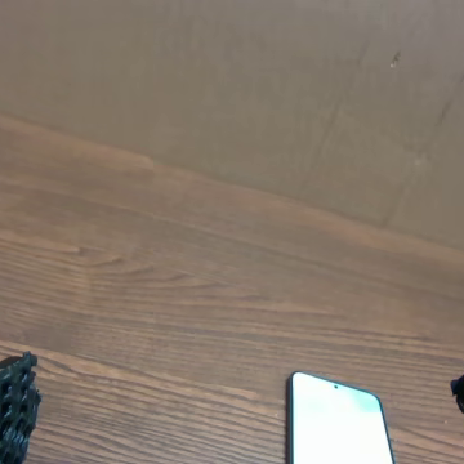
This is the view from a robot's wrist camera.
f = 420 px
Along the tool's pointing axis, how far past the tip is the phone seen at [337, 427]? About 136 millimeters along the axis.
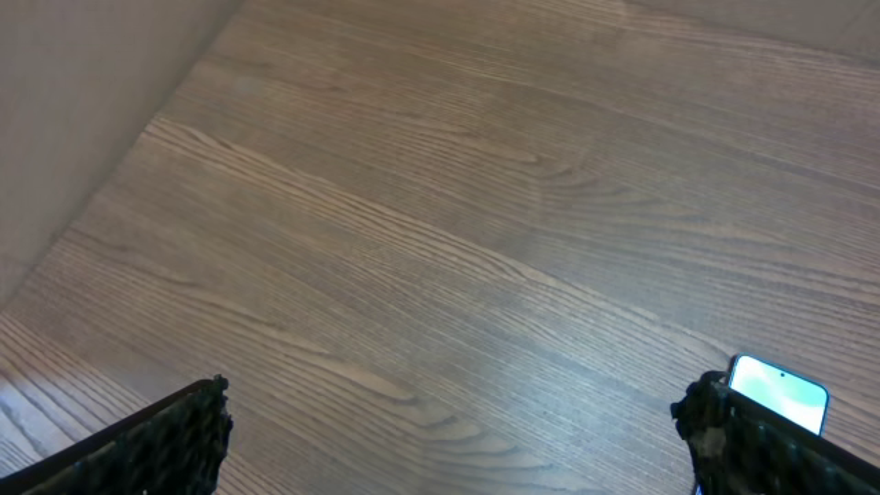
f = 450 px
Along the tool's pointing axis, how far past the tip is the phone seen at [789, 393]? About 220 millimeters along the axis.
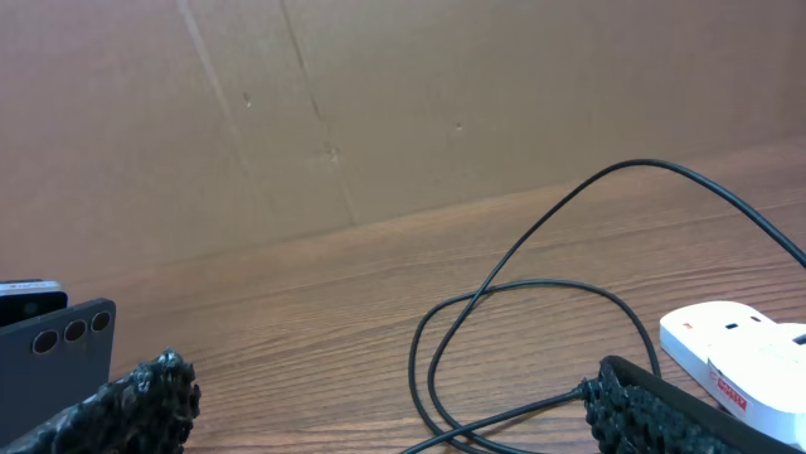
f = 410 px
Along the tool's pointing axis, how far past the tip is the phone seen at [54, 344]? About 117 millimeters along the axis.
